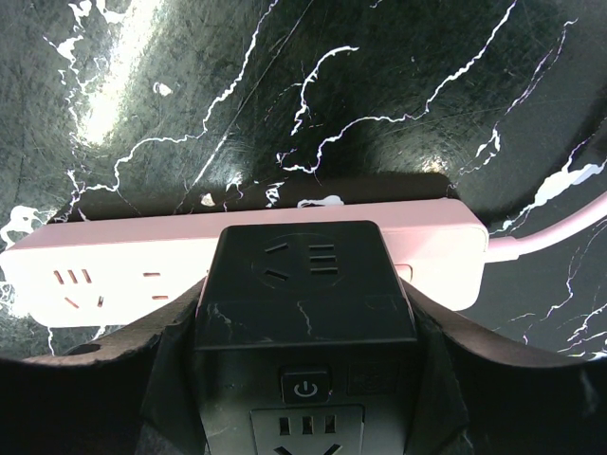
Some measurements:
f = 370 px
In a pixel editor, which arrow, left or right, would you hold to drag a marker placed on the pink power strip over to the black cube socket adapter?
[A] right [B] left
A
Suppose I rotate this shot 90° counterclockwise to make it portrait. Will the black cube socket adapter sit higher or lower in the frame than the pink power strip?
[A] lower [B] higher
B
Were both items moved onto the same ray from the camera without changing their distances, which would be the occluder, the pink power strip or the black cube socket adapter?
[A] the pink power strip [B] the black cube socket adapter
B
